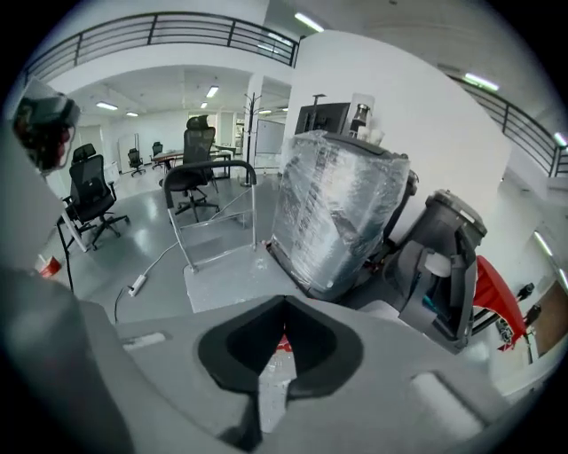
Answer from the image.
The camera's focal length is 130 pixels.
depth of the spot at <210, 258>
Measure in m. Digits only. 0.921
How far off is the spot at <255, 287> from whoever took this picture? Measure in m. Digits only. 0.824
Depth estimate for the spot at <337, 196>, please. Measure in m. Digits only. 0.563
